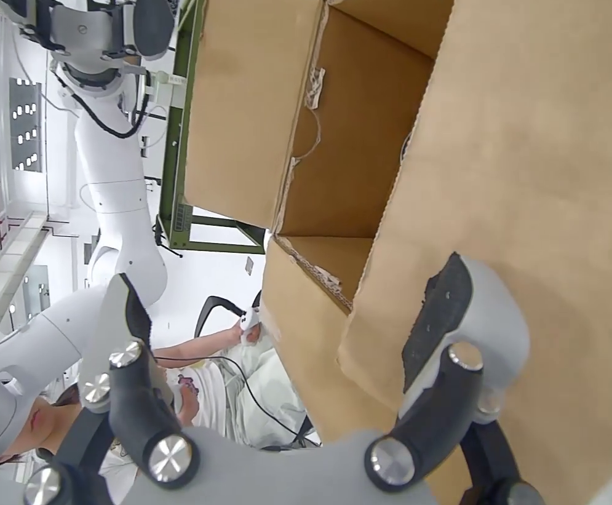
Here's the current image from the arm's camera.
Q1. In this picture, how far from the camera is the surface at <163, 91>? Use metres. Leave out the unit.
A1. 0.77

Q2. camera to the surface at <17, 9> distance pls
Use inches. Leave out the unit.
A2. 9

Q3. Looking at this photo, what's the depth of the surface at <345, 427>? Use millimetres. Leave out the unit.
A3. 227

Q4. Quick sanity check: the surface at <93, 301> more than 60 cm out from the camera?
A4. No

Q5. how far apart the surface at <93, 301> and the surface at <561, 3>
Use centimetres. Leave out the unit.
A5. 55

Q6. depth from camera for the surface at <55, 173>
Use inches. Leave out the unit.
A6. 217

